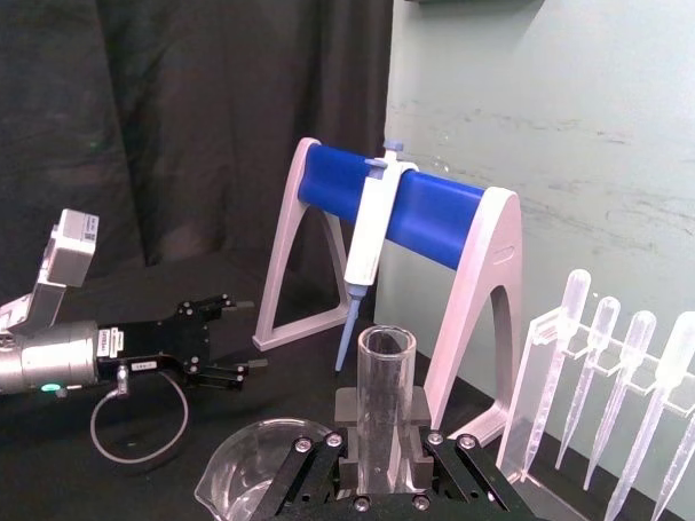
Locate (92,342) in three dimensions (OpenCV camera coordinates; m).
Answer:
(-0.224, 0.072, 0.392)

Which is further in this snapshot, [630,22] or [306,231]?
[306,231]

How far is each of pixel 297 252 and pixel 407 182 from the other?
1.990ft

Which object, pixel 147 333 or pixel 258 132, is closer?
pixel 147 333

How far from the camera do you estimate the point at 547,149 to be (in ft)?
2.33

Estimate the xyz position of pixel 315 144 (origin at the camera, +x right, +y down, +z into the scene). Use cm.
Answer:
(-3.8, -13.9, 53.9)

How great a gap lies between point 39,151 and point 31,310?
438mm

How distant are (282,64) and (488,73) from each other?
36.5 cm

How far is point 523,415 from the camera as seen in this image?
37.4 cm

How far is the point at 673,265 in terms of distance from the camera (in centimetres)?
61.6

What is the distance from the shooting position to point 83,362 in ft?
1.27

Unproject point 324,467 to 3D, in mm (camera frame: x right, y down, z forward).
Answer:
(-7, 59, 129)

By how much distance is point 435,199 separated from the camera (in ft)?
1.30

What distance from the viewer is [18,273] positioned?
2.345ft

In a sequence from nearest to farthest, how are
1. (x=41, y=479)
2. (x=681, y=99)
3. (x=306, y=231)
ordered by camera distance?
(x=41, y=479) → (x=681, y=99) → (x=306, y=231)

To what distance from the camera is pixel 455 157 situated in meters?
0.85

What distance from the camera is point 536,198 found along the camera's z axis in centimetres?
74.6

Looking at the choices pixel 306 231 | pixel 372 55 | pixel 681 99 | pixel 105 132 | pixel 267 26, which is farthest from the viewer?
pixel 306 231

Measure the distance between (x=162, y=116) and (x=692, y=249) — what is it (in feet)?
2.69

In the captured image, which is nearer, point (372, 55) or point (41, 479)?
point (41, 479)

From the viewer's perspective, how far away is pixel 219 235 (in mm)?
908

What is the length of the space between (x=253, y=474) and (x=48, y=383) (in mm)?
200

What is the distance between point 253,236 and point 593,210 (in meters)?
0.63
